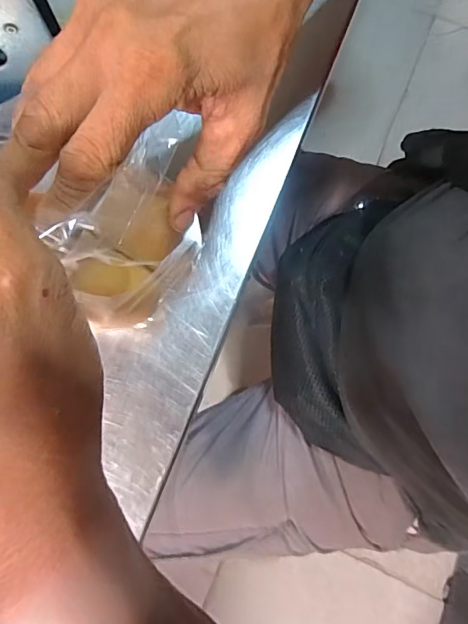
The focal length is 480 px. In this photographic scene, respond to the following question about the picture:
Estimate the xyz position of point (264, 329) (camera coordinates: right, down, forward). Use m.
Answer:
(0.056, 0.023, 0.988)

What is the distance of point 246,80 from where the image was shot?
0.597 feet

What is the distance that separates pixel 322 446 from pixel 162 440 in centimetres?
22.4

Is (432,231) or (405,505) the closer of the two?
(432,231)

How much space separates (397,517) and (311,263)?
9.30 inches

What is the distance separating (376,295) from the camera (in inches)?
15.17

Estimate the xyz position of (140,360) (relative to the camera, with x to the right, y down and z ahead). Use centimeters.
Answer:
(-6.0, 2.7, 31.1)

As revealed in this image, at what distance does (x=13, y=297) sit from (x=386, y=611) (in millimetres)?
1051

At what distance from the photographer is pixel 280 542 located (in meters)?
0.514

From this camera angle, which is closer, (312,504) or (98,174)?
(98,174)

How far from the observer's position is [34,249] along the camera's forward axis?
5.20 inches

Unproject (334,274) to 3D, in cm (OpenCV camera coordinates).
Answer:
(8.9, -3.9, 44.5)

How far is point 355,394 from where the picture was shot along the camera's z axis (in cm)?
42.1

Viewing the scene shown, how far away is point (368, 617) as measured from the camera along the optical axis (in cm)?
98.7

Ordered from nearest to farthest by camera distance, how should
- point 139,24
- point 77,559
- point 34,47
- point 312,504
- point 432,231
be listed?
point 77,559, point 139,24, point 34,47, point 432,231, point 312,504

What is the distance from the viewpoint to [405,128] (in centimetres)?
109.1

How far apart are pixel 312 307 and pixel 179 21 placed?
324 mm

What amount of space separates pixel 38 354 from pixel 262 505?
42.7 centimetres

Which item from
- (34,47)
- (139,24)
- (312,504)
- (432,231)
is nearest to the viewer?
(139,24)

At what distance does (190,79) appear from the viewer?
0.549ft

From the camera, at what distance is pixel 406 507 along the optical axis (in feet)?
1.543

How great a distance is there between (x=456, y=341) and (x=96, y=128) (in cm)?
24.8

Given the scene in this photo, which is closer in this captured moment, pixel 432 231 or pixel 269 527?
pixel 432 231
